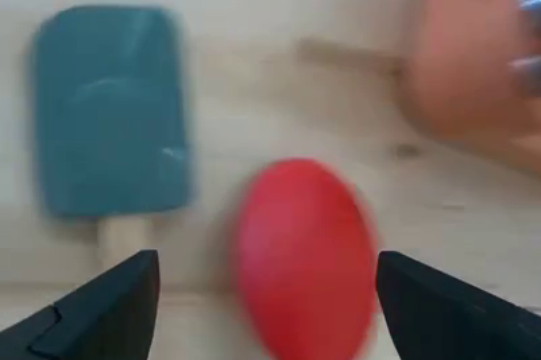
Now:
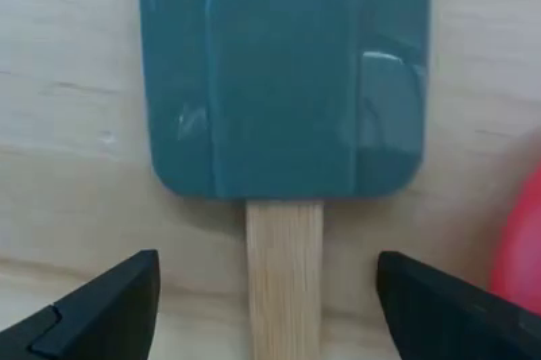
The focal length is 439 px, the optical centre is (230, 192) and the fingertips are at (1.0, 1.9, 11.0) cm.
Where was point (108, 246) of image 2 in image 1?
[4, 262]
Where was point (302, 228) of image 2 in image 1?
[137, 233]
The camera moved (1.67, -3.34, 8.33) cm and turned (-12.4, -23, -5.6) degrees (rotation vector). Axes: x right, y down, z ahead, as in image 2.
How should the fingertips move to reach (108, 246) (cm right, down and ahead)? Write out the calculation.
Match in image 1: (4, 262)
Lens distortion: small
With the camera's turn undone = (4, 262) rotated by (12.4, 23, 5.6) degrees = (198, 151)
Shift in y = 151 - 246 = -95 px
Pixels from centre = 151 - 192 = -41 px
Depth = (focal length · move down - pixels from centre · move ahead) / shift = (439 · (-3.34) - (-41) · 8.33) / (-95) = (-1466.26 - (-341.53)) / (-95) = -1124.73 / (-95) = 11.8 cm
Right of the camera = (x - centre x) · depth / focal length = (108 - 230) · 11.8 / 439 = -3.3 cm
Down from the camera = (y - centre y) · depth / focal length = (246 - 192) · 11.8 / 439 = 1.5 cm
Offset = (right, down, depth) - fingertips = (-3.3, 1.5, 11.8) - (1.0, 1.9, 11.0) = (-4.3, -0.4, 0.8) cm
Would closing now pinch that exact spot? maybe
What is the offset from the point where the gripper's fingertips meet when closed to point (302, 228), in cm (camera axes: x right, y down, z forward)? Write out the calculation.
Match in image 1: (137, 233)
Lens distortion: small
With the camera's turn undone = (137, 233) rotated by (12.4, 23, 5.6) degrees = (317, 136)
Shift in y = 136 - 228 = -92 px
Pixels from centre = 136 - 192 = -56 px
Depth = (focal length · move down - pixels from centre · move ahead) / shift = (439 · (-3.34) - (-56) · 8.33) / (-92) = (-1466.26 - (-466.48)) / (-92) = -999.78 / (-92) = 10.9 cm
Right of the camera = (x - centre x) · depth / focal length = (302 - 230) · 10.9 / 439 = 1.8 cm
Down from the camera = (y - centre y) · depth / focal length = (228 - 192) · 10.9 / 439 = 0.9 cm
Offset = (right, down, depth) - fingertips = (1.8, 0.9, 10.9) - (1.0, 1.9, 11.0) = (0.8, -1.0, -0.1) cm
Would closing now pinch that exact spot? yes
